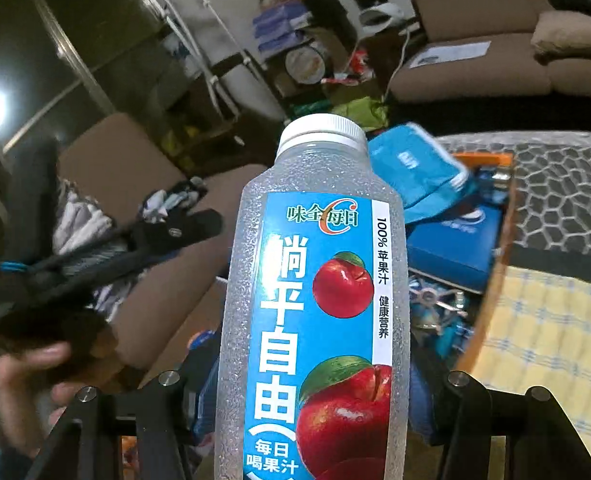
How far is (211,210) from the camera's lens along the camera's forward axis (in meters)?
0.19

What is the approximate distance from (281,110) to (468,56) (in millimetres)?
797

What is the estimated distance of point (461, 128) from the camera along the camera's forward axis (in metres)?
0.91

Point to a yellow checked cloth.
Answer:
(585,357)

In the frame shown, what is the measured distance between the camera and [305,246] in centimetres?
8.8

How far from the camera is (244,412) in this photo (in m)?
0.07

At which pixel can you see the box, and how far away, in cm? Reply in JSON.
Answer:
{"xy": [498, 271], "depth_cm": 20.7}

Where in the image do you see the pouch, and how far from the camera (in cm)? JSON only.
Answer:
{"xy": [417, 170], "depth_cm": 29.3}

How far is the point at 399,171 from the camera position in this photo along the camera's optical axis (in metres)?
0.31

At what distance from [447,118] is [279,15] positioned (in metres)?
1.18

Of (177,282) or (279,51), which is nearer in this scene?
(177,282)

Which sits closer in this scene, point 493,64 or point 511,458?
point 511,458

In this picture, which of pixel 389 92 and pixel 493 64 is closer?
pixel 493 64

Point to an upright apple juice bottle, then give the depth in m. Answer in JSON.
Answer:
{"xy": [315, 323], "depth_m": 0.079}

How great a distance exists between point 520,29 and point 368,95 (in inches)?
32.93

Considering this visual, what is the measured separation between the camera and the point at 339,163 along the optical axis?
10.2 cm

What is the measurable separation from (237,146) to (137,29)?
1123mm

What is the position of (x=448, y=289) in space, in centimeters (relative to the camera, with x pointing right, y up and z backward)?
(13.0, -4.3, -22.8)

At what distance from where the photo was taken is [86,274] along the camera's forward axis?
11.9 centimetres

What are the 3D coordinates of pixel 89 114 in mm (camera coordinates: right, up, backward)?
(-1010, 606, -1088)

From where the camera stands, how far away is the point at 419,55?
0.99 meters
